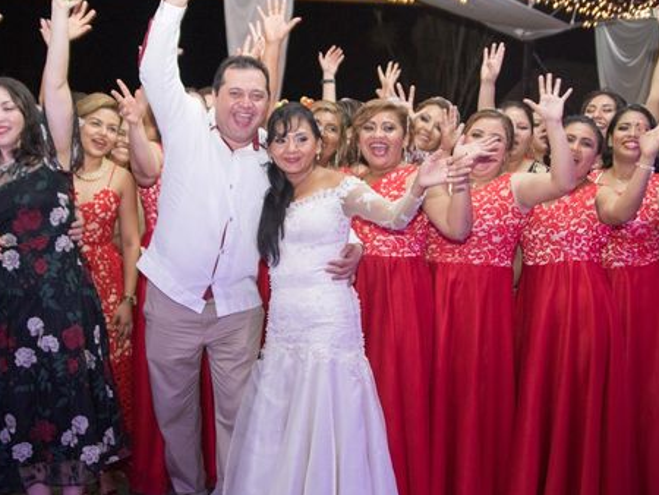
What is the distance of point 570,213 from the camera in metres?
3.17

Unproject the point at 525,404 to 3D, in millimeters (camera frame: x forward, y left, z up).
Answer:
(3117, -781, -631)

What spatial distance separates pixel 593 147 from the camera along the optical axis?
3.30 metres

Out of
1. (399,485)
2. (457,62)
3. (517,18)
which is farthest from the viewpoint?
(457,62)

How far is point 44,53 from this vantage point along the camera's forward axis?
8.38 meters

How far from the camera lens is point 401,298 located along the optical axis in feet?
9.86

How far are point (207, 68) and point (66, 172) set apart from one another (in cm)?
629

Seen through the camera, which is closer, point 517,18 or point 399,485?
point 399,485

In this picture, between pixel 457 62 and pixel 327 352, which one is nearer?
pixel 327 352

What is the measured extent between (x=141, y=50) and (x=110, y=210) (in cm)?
83

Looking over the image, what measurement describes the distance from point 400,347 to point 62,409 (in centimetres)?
128

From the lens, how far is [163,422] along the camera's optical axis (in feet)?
10.00

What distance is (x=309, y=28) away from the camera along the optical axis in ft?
30.9

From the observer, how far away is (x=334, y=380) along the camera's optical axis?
2.55 meters

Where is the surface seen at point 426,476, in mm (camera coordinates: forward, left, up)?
(2985, -374, -885)

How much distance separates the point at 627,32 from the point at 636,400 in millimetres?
6352

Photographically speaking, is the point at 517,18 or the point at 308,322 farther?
the point at 517,18

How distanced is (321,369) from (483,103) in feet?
5.66

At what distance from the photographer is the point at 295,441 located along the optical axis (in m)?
2.52

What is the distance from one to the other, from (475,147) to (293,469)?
1.21m

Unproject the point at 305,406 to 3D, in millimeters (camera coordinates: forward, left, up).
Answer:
(2532, 81, -525)

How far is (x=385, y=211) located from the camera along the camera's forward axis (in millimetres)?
2501

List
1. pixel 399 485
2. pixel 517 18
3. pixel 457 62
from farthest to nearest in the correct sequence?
pixel 457 62 > pixel 517 18 > pixel 399 485
